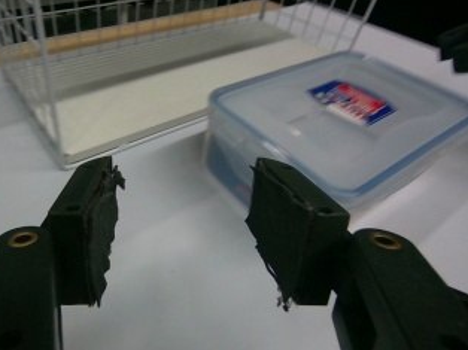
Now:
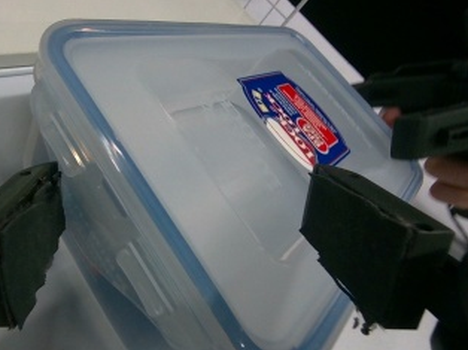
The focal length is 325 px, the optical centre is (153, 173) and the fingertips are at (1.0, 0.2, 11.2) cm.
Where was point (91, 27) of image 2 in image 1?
[226, 88]
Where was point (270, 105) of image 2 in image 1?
[330, 97]
